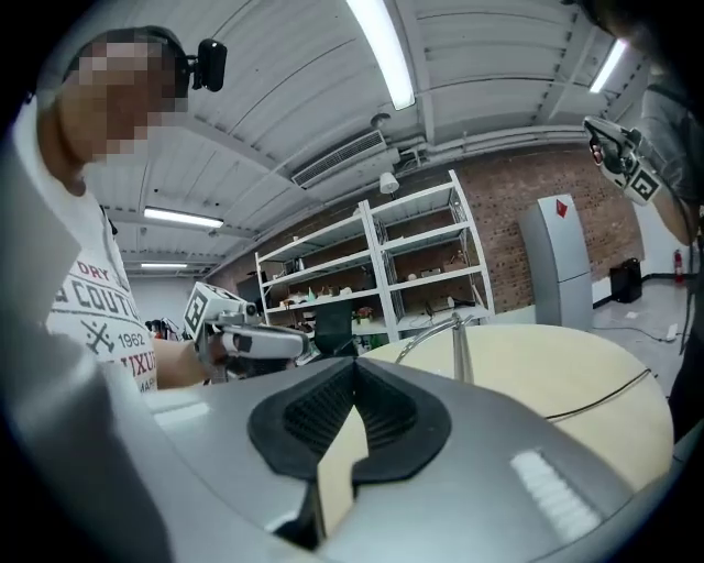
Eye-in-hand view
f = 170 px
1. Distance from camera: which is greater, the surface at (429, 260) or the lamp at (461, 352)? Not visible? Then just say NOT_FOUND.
surface at (429, 260)
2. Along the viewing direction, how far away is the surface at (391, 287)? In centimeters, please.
161
